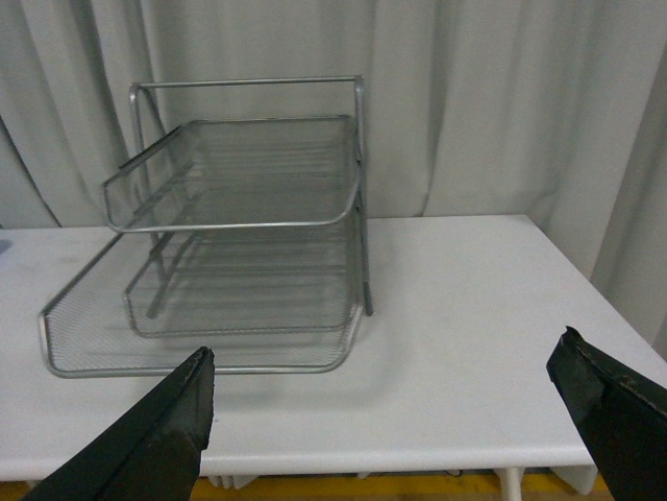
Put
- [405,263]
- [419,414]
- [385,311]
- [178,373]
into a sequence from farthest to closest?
[405,263] → [385,311] → [419,414] → [178,373]

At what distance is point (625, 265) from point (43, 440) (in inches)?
33.33

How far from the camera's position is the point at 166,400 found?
79 mm

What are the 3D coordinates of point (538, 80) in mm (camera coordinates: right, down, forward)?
(306, -261, 616)

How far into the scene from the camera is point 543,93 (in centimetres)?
62.7

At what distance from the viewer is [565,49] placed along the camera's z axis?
0.597 meters

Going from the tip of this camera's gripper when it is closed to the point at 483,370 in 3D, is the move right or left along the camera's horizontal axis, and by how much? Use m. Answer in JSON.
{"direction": "right", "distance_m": 0.152}

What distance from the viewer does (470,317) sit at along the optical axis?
52.0 cm

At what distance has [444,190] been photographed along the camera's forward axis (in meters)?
0.721

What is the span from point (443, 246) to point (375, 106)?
0.246 metres

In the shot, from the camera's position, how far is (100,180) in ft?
2.238

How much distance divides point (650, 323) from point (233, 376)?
0.692 metres

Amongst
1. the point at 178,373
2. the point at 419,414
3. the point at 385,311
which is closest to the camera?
the point at 178,373

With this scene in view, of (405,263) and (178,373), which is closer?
(178,373)

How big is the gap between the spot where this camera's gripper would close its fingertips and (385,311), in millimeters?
439

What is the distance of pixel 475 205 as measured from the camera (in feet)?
2.432

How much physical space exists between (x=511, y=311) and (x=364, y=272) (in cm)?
20.8

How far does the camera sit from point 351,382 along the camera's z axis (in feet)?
1.424

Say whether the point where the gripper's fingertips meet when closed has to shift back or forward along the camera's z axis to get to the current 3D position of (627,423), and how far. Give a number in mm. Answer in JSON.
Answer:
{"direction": "back", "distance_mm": 23}

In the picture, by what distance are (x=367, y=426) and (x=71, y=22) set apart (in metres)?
0.645

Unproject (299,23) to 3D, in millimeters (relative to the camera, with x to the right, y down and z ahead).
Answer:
(-48, -325, 578)

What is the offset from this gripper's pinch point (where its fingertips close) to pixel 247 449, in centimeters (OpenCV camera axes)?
(-8.6, 15.2, 27.1)

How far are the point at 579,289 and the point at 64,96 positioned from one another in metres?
0.794

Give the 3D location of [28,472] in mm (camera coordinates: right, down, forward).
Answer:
(-271, 192, 366)

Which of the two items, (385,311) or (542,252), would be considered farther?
(542,252)

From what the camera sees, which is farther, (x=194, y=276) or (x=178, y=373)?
(x=194, y=276)

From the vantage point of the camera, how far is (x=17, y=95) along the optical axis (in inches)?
24.46
